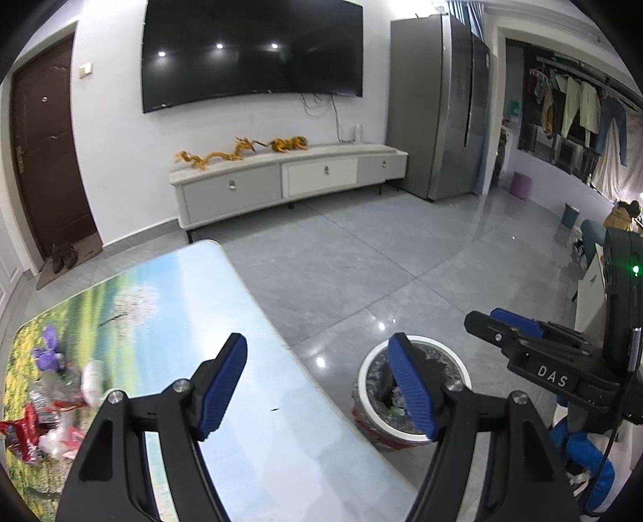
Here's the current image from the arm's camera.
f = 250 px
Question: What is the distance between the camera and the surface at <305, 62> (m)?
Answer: 1.21m

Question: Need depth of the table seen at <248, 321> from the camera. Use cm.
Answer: 30cm

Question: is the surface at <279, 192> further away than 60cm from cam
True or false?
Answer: True

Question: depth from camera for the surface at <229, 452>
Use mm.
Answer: 173mm

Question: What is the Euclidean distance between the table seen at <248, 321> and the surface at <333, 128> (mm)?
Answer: 1833mm

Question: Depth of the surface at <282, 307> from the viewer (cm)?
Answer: 95cm

